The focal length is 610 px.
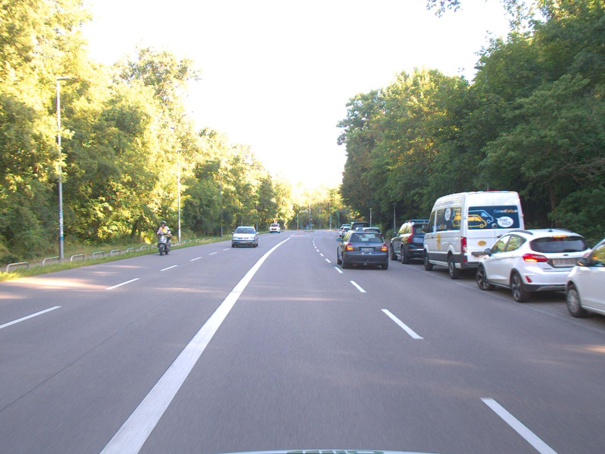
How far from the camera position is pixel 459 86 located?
25.8 m

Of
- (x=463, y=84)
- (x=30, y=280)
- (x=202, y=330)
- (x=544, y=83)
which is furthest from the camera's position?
(x=463, y=84)

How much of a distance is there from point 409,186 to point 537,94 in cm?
2496

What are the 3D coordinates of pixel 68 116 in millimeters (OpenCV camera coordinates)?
(-12841, -5767, 33491)

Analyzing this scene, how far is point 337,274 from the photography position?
19664mm

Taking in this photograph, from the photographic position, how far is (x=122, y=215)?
4487cm

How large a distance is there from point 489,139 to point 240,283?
1425 centimetres

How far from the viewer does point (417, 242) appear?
25672 mm

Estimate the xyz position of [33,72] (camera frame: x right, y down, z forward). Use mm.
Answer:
(-8644, -4717, 19570)

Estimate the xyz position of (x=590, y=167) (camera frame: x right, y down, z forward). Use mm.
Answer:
(9515, -1867, 20128)

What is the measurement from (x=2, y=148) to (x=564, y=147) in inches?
749

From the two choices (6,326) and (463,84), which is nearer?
(6,326)

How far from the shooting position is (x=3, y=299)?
12164 millimetres

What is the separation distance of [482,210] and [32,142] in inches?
546

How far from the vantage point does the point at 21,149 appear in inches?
836

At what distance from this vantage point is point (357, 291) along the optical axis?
47.5 feet

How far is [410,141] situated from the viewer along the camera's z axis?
4644cm

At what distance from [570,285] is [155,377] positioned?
323 inches

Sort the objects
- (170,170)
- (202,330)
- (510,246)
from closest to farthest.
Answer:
(202,330)
(510,246)
(170,170)

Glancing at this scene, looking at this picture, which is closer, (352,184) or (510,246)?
(510,246)

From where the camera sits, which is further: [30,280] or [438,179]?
[438,179]

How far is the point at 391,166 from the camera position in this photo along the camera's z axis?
50.3m

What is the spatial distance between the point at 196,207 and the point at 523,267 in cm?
6188
